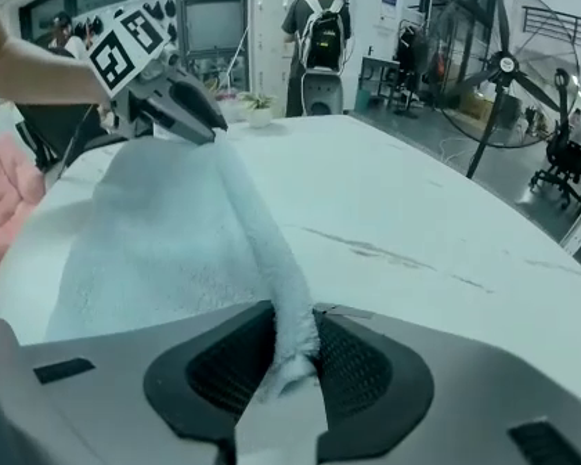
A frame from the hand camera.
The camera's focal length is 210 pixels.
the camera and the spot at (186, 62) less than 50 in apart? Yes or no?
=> no
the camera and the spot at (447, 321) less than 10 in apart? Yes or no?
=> yes
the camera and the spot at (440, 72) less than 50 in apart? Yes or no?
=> no
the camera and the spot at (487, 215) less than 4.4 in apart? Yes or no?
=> no
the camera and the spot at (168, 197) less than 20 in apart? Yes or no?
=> yes
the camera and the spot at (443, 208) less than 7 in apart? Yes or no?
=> no
